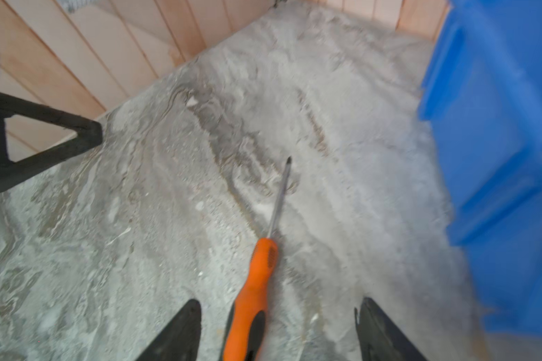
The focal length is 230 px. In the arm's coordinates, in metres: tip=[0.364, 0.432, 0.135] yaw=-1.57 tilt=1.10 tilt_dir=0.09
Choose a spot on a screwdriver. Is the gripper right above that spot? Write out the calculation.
Screwdriver: pixel (247, 319)
Where the gripper would land: (302, 332)
Offset right in the picture ≈ -0.036 m
Offset up in the picture ≈ 0.007 m
Picture right, in the arm's axes = (cos(yaw), sin(yaw)) = (cos(-1.57), sin(-1.57)) = (0.001, -1.000)
Picture up, in the arm's axes = (-sin(yaw), cos(yaw)) = (1.000, 0.001)
Move = offset right × picture right + offset up × picture up = -0.036 × (0.001, -1.000) + 0.007 × (1.000, 0.001) = (0.007, 0.036) m
Target = tip + move = (0.364, 0.432) + (0.007, 0.036) = (0.371, 0.468) m
Length of the move = √(0.007² + 0.036²) = 0.037 m
Lined up (within 0.02 m)? 0.037 ≥ 0.02, so no
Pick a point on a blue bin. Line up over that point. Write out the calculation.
Blue bin: pixel (525, 103)
Where the gripper would land: (302, 332)
Offset right in the picture ≈ 0.138 m
Offset up in the picture ≈ 0.090 m
Picture right, in the arm's axes = (cos(yaw), sin(yaw)) = (cos(-1.57), sin(-1.57)) = (0.001, -1.000)
Picture up, in the arm's axes = (-sin(yaw), cos(yaw)) = (1.000, 0.001)
Move = offset right × picture right + offset up × picture up = 0.138 × (0.001, -1.000) + 0.090 × (1.000, 0.001) = (0.090, -0.138) m
Target = tip + move = (0.364, 0.432) + (0.090, -0.138) = (0.454, 0.294) m
Length of the move = √(0.090² + (-0.138)²) = 0.165 m
Lined up before moving (within 0.02 m)? 0.165 ≥ 0.02, so no
